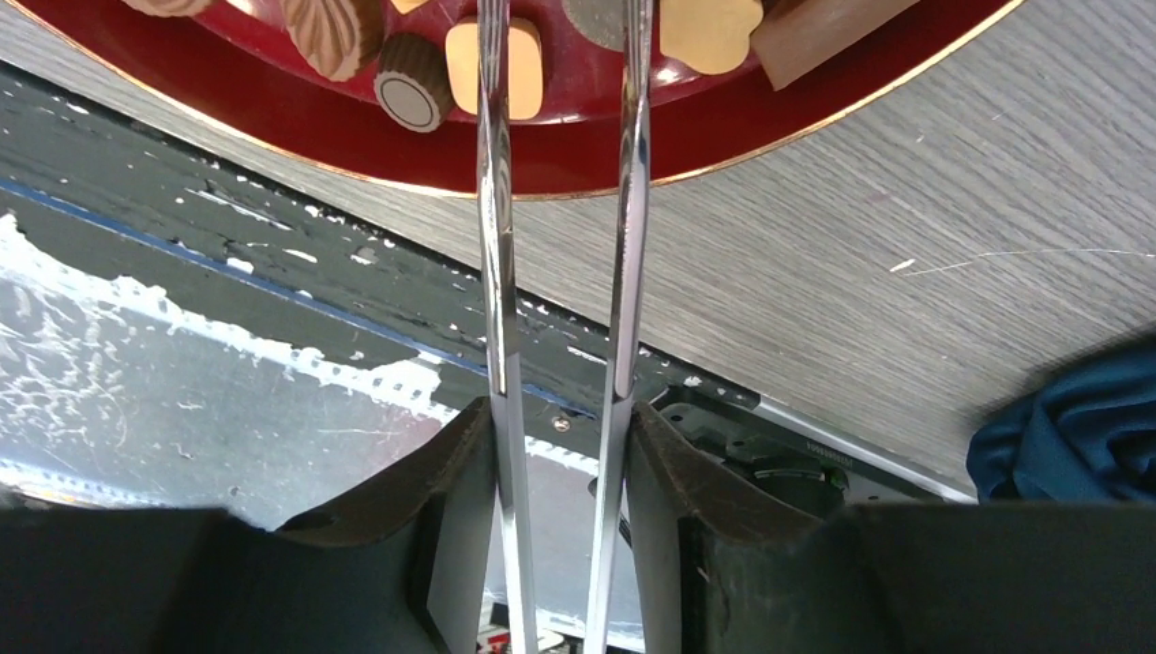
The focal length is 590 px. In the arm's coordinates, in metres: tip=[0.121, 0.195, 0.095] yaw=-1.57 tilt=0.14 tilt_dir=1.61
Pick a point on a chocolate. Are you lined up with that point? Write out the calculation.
Chocolate: at (334, 27)
Going straight down, the gripper lands at: (558, 405)
Error right in the picture ≈ -0.068 m
Error up in the picture ≈ 0.060 m
Picture right, in the arm's axes = (cos(yaw), sin(yaw)) = (cos(-1.57), sin(-1.57)) = (0.001, -1.000)
Picture up, in the arm's axes = (-sin(yaw), cos(yaw)) = (1.000, 0.001)
Move = error right * picture right + error up * picture up = -0.068 * (0.001, -1.000) + 0.060 * (1.000, 0.001) = (0.060, 0.068) m
New position = tip + move = (0.121, 0.195) + (0.060, 0.068) = (0.181, 0.263) m
Distance to move = sqrt(0.060^2 + 0.068^2) = 0.091 m
Lined up (within 0.02 m)? 0.091 >= 0.02, so no
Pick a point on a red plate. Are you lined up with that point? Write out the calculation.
Red plate: at (218, 61)
Going straight down, the gripper lands at: (558, 405)
Error right in the picture ≈ -0.111 m
Error up in the picture ≈ 0.045 m
Picture right, in the arm's axes = (cos(yaw), sin(yaw)) = (cos(-1.57), sin(-1.57)) = (0.001, -1.000)
Picture up, in the arm's axes = (-sin(yaw), cos(yaw)) = (1.000, 0.001)
Move = error right * picture right + error up * picture up = -0.111 * (0.001, -1.000) + 0.045 * (1.000, 0.001) = (0.045, 0.111) m
New position = tip + move = (0.121, 0.195) + (0.045, 0.111) = (0.166, 0.306) m
Distance to move = sqrt(0.045^2 + 0.111^2) = 0.120 m
Lined up (within 0.02 m)? 0.120 >= 0.02, so no
